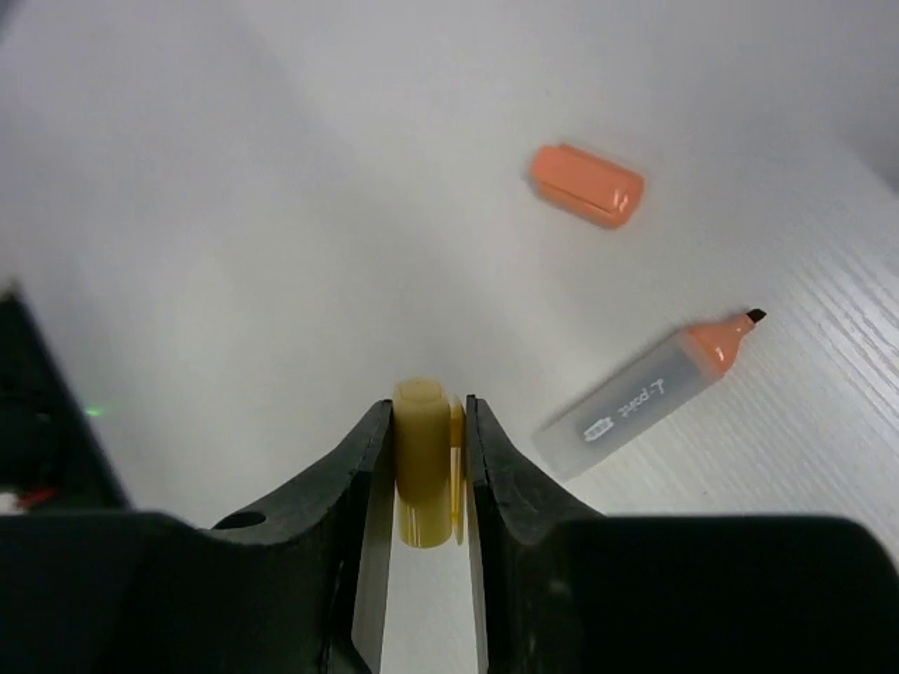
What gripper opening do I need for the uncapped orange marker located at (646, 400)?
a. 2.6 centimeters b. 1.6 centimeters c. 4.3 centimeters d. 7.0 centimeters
a

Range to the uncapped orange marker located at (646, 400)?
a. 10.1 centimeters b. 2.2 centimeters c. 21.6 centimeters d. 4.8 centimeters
c

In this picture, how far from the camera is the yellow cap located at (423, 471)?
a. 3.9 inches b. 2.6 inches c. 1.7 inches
a

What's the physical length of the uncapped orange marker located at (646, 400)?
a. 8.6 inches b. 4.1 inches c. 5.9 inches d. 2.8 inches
b

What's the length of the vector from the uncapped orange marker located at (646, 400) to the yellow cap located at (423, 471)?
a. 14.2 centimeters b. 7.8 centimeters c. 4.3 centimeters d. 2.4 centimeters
a

